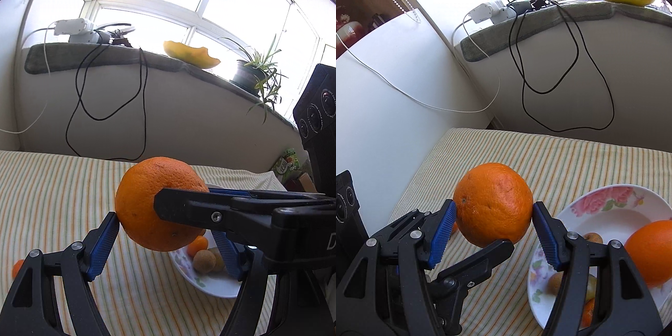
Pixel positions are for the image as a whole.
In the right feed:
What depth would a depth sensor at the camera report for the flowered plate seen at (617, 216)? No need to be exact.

135 mm.

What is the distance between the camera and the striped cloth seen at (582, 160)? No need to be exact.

208 mm or so.

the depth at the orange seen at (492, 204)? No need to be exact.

Its depth is about 95 mm.

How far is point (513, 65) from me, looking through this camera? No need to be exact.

About 344 mm.

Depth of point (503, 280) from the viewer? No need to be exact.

Somewhere near 161 mm.

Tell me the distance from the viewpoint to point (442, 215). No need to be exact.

It's 87 mm away.

